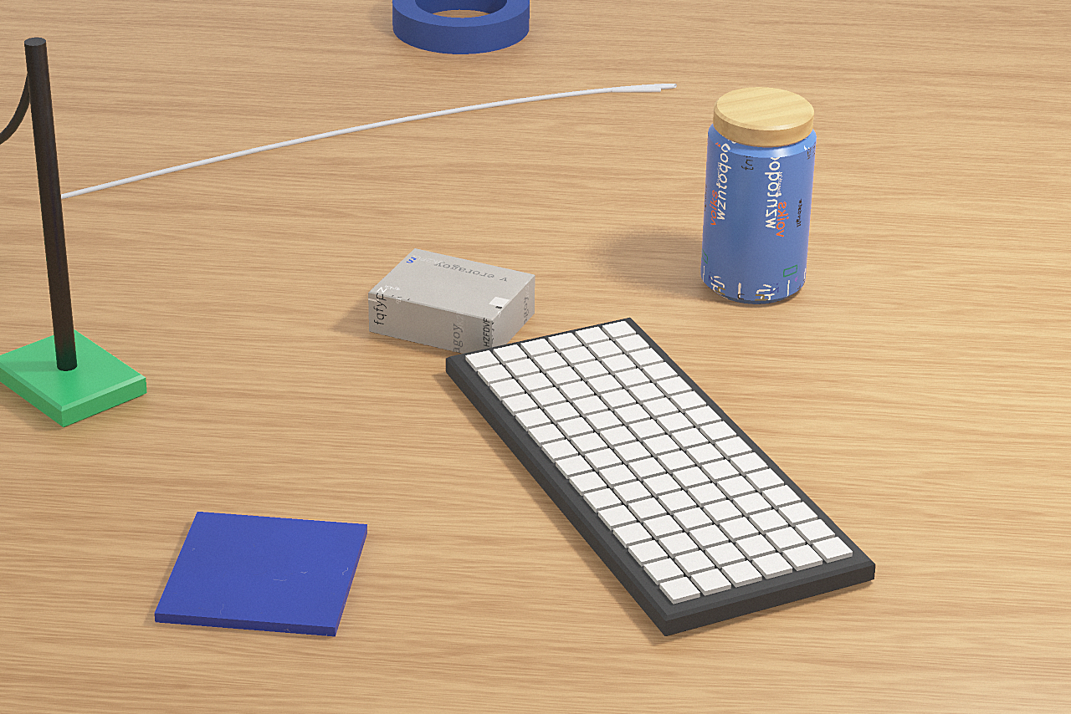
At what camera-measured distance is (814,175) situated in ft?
5.858

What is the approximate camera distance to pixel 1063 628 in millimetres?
1310

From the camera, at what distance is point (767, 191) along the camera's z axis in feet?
5.145

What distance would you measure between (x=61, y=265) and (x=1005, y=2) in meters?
0.957

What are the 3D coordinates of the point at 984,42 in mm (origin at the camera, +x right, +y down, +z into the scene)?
(370, -260, 2006)

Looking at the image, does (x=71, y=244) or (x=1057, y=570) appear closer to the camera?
(x=1057, y=570)

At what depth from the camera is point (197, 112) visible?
186.9 centimetres

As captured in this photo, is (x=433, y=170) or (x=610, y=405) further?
(x=433, y=170)

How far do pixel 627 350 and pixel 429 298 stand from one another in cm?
13.3

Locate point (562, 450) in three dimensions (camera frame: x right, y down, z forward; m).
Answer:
(0.016, 0.055, 1.426)

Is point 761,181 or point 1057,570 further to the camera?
point 761,181

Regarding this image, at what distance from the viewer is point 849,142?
183.6 centimetres

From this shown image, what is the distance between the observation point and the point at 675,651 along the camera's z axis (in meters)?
1.288

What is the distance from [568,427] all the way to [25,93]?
1.228 feet

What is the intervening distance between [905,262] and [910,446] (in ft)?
0.780

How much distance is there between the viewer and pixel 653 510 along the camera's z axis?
1373 mm

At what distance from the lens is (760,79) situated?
1936 mm
